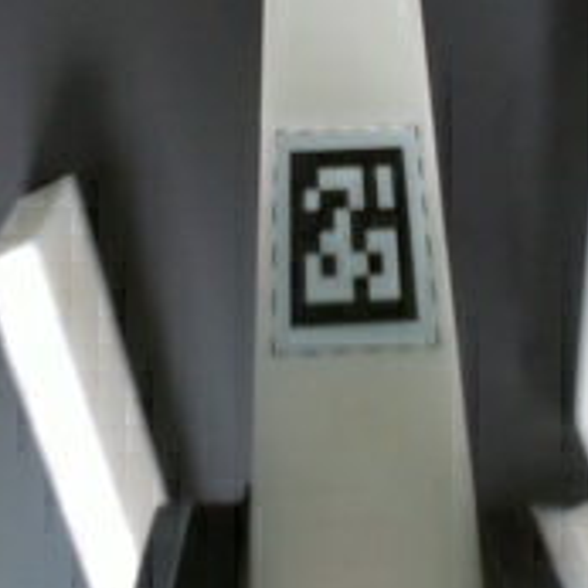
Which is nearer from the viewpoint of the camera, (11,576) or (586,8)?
(586,8)

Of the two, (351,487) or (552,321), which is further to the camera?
(552,321)

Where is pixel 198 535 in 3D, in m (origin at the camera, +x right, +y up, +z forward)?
(-0.013, -0.019, 0.077)

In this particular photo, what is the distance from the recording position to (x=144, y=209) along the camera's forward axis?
0.673ft

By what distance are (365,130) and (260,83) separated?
0.108m

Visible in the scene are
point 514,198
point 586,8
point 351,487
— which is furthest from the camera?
point 514,198

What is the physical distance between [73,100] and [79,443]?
0.069 meters

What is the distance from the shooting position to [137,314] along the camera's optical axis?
0.718 ft

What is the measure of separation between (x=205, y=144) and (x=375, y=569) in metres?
0.143

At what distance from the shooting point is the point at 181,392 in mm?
230

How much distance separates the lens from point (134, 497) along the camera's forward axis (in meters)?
0.216

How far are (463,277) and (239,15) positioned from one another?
104mm

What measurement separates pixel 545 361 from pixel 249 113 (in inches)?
5.35

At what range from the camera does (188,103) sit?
0.633 ft

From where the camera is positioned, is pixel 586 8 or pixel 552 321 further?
pixel 552 321

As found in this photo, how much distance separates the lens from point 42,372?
0.189 metres

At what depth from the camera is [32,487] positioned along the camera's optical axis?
0.805ft

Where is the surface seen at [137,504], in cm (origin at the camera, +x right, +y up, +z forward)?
(-6.2, -4.7, 21.9)

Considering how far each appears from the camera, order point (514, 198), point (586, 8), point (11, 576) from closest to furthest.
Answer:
point (586, 8)
point (514, 198)
point (11, 576)

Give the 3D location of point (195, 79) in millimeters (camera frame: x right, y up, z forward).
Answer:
(-35, 43, 190)

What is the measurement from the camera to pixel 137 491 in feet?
0.723

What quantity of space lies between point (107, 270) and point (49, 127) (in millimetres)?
36

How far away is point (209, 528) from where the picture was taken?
0.078 meters
